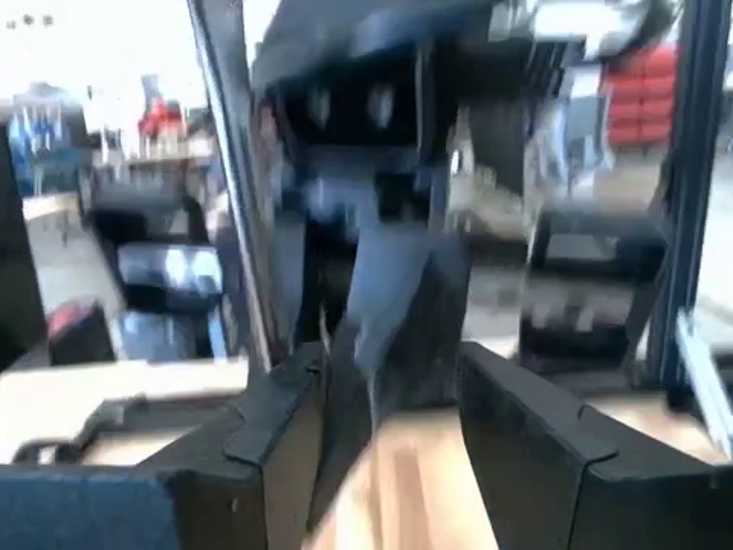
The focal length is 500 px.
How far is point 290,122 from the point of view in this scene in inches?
6.04

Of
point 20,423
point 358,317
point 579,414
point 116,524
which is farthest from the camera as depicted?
point 20,423

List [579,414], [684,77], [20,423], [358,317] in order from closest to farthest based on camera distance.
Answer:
[579,414] → [358,317] → [684,77] → [20,423]

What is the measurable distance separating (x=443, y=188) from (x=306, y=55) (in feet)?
0.186

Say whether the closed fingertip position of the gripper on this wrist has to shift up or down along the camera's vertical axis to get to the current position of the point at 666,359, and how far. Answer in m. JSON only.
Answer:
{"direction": "down", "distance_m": 0.083}

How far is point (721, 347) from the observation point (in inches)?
26.85

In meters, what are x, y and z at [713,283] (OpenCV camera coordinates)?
(2.009, 0.049, 2.899)

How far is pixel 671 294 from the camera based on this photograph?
58.2 centimetres

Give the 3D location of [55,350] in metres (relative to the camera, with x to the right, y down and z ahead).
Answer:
(-1.306, 0.318, 2.021)

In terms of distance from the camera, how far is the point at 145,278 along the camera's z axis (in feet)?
0.588

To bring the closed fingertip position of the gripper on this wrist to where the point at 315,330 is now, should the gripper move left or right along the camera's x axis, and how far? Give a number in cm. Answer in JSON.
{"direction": "left", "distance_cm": 2.1}

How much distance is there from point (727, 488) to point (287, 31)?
0.139 metres

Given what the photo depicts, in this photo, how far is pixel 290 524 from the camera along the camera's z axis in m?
0.071

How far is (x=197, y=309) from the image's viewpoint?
0.185 m

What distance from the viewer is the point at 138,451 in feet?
1.969

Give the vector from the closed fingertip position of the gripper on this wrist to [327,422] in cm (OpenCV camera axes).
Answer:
(-1.6, 1.4, 0.3)

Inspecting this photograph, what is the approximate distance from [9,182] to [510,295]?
24.6cm

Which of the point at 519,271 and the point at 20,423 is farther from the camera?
the point at 20,423

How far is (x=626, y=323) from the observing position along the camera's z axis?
154 mm

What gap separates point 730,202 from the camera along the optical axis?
12.809 ft

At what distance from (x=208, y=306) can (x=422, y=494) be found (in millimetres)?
395

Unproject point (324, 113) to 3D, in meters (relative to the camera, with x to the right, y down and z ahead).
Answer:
(-0.013, -0.049, 0.150)

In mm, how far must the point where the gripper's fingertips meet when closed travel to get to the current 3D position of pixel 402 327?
21

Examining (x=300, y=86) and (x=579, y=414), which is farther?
(x=300, y=86)

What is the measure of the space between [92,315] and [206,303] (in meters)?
2.367

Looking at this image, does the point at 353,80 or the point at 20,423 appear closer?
the point at 353,80

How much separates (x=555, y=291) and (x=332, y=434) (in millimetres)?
83
